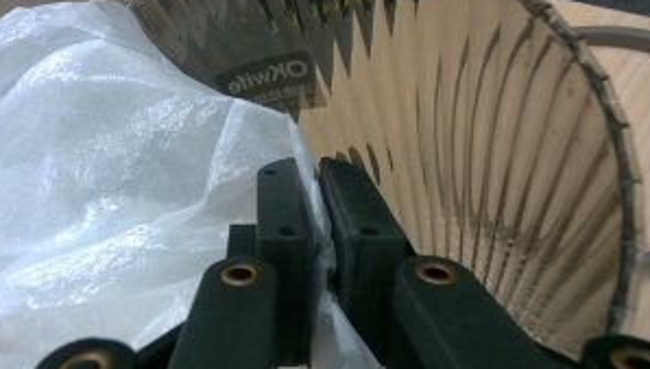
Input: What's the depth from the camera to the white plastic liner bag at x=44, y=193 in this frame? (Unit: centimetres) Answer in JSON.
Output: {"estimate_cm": 13.0}
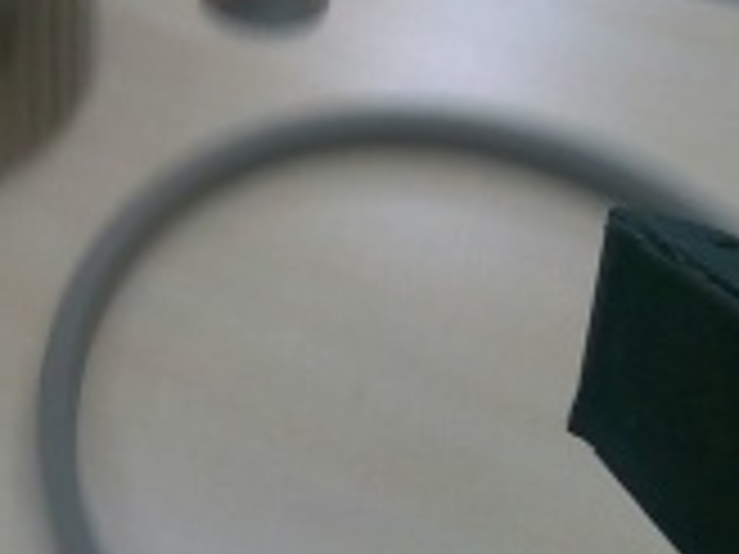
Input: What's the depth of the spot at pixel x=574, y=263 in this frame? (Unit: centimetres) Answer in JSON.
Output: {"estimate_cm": 30.7}
